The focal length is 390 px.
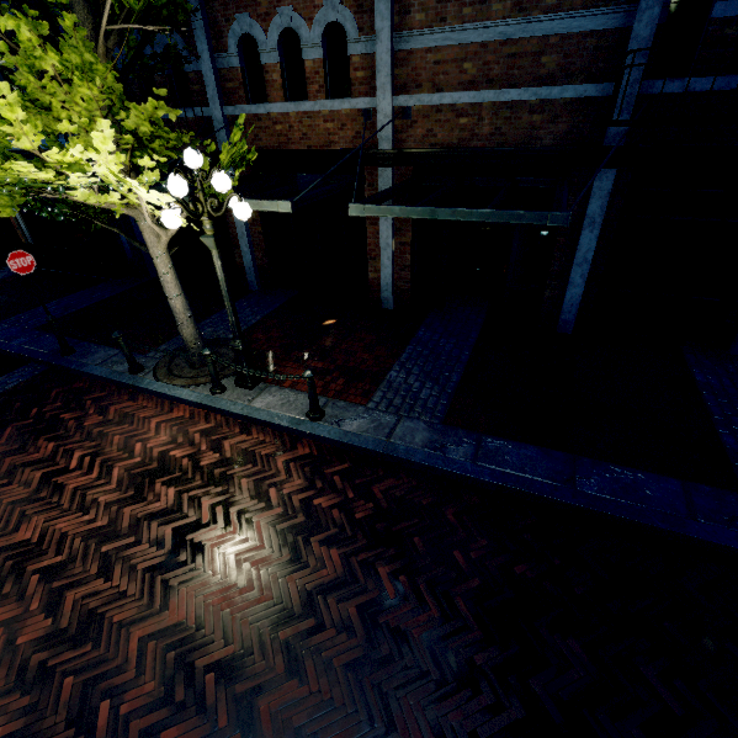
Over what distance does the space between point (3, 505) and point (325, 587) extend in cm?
456

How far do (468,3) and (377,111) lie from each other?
209cm

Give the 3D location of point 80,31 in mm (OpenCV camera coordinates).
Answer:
(-3002, -3503, 4194)

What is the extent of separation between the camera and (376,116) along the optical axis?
7842 millimetres

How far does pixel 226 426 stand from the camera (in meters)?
6.38

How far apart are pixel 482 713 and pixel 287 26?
10.6m

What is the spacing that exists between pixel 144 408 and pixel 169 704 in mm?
4736

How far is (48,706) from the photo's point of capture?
131 inches

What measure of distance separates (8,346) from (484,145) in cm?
1083

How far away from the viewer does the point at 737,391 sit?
6.42 m

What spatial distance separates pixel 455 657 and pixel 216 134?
10708 mm

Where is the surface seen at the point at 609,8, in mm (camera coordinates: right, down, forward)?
(3496, -5246, 5873)

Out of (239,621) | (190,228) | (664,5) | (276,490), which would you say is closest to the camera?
(239,621)

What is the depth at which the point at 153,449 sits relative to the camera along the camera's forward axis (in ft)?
19.7

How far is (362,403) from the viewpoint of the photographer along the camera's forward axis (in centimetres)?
656

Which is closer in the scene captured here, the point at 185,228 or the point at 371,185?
the point at 371,185

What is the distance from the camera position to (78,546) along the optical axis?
4.64 m

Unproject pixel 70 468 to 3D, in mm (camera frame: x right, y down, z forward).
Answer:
(-4352, 1466, 5719)

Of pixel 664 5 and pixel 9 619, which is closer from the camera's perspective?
pixel 9 619

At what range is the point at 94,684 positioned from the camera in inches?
136

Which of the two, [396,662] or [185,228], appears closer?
[396,662]

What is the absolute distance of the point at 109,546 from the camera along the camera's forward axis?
462 cm

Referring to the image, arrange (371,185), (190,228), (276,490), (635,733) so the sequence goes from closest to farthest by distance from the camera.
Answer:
(635,733) < (276,490) < (371,185) < (190,228)
